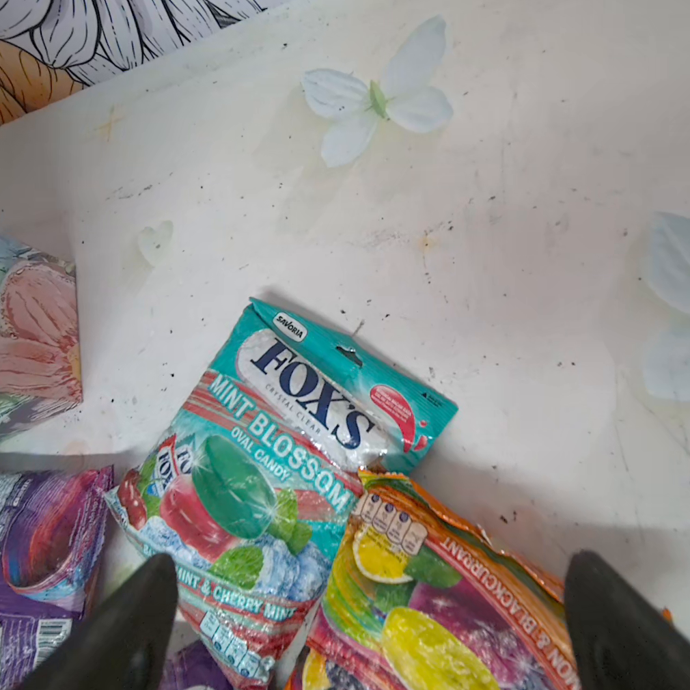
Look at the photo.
Which way would a fan aimed from the orange fruit packet at (x=438, y=591) at the mint packet at (x=290, y=443) push the air, right or left as seen by the camera?
A) right
B) left
Answer:
B) left
If someone looked at this image through the back of the sheet, on which side of the mint packet at (x=290, y=443) would they see the orange fruit packet at (x=438, y=591), right or left?
A) right
B) left
Answer:
B) left
